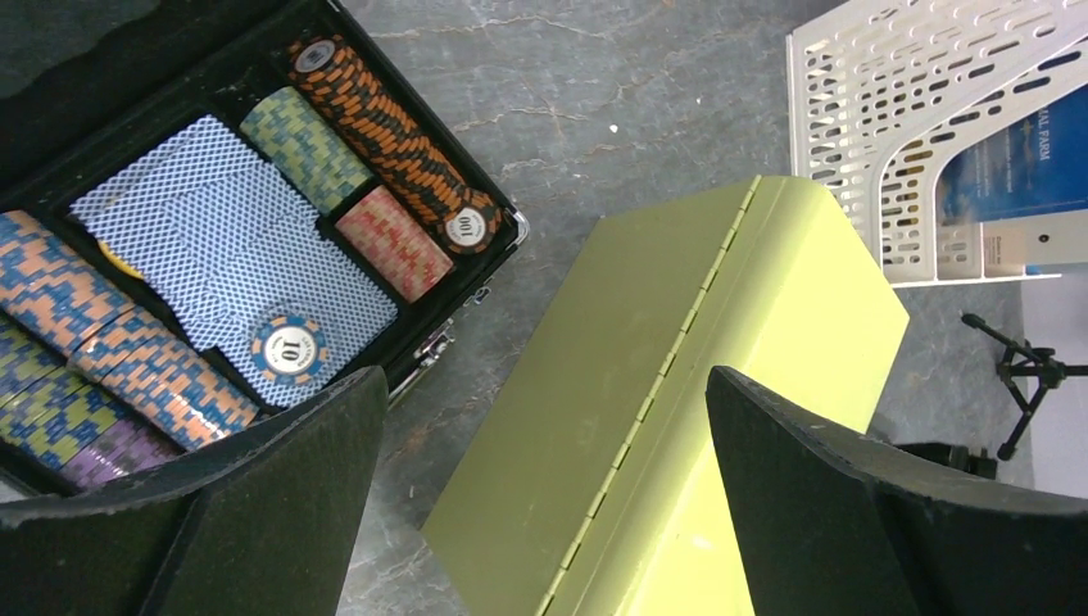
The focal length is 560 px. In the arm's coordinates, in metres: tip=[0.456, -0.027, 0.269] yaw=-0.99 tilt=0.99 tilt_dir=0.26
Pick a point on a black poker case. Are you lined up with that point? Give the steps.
Black poker case: pixel (122, 67)
Spot straight below the gripper: (402, 351)
Gap right in the image ~ -0.142 m
Gap up in the image ~ 0.150 m
Image right, in the arm's axes = (cos(yaw), sin(yaw)) = (cos(-0.99), sin(-0.99)) = (0.549, -0.836)
Image up, in the arm's axes = (-sin(yaw), cos(yaw)) = (0.836, 0.549)
Move = gap right * image right + gap up * image up = -0.142 * (0.549, -0.836) + 0.150 * (0.836, 0.549) = (0.047, 0.201) m
New position = tip + move = (0.456, -0.027) + (0.047, 0.201) = (0.503, 0.174) m
Distance to move = sqrt(0.047**2 + 0.201**2) = 0.206 m
Lined up (within 0.02 m)? 0.206 >= 0.02, so no
